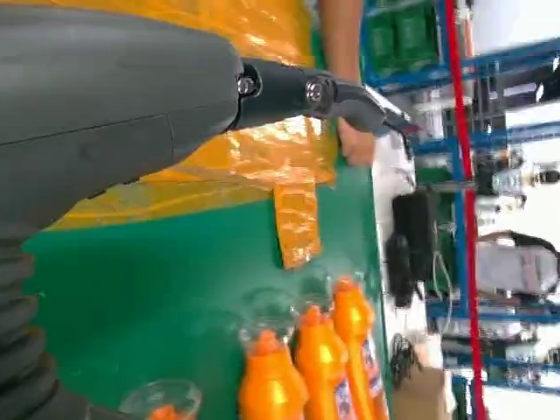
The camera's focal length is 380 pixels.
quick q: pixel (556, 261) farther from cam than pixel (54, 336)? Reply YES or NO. YES
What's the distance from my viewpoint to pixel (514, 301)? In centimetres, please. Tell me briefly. About 215.4 centimetres.
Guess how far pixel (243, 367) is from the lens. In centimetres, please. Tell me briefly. Around 43.3 centimetres.
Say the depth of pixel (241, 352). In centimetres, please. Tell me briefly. The camera is 43.3 centimetres from pixel (241, 352).
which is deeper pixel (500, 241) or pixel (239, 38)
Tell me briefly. Looks like pixel (500, 241).
